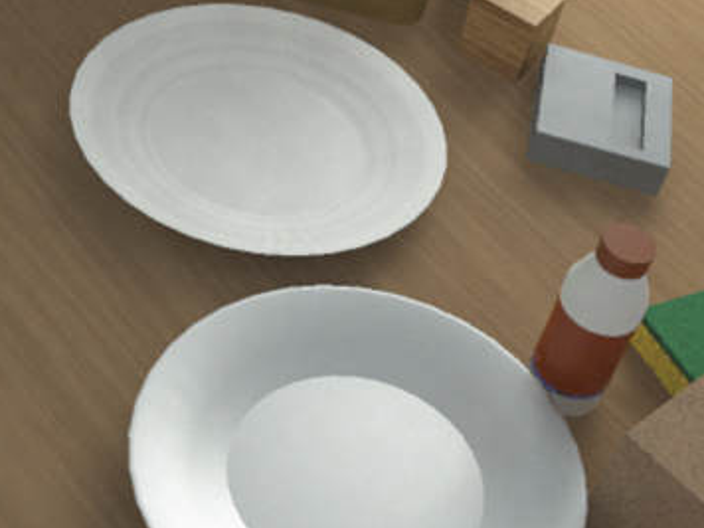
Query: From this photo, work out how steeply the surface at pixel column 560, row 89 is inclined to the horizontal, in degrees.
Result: 0
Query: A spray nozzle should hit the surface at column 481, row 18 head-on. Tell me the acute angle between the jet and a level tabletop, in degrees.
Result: 0
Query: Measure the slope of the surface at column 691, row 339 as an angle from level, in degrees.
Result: 0
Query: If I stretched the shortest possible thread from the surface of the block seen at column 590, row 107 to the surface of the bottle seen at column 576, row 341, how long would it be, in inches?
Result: 7
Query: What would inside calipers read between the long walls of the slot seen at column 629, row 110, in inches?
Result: 1
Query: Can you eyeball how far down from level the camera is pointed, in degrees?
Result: 44
